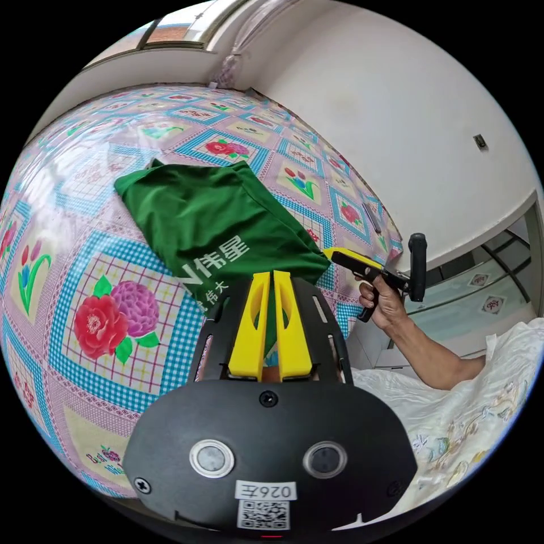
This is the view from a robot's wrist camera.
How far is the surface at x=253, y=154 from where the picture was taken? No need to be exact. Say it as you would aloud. forty-four centimetres
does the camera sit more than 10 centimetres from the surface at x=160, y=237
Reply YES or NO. YES
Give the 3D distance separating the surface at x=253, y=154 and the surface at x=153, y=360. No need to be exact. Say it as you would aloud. fifty-nine centimetres
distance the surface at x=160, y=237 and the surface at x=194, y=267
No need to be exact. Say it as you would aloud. seven centimetres
